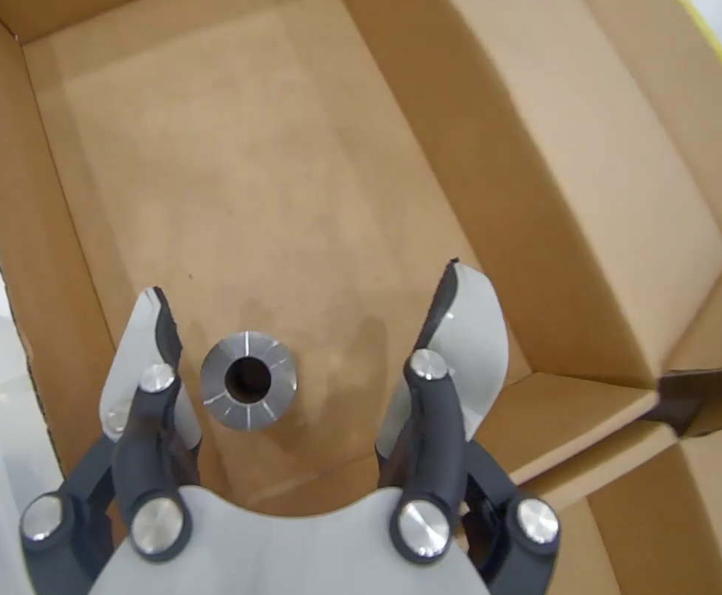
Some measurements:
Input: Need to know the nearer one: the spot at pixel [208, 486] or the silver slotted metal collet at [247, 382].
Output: the silver slotted metal collet at [247, 382]
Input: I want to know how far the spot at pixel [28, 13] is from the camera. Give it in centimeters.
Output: approx. 16 cm
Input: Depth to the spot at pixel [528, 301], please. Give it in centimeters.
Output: approx. 19 cm
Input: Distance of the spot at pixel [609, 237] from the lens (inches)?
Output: approx. 6 in
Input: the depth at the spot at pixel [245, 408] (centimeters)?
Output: approx. 13 cm
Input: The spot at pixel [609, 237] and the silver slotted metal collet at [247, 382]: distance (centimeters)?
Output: approx. 16 cm
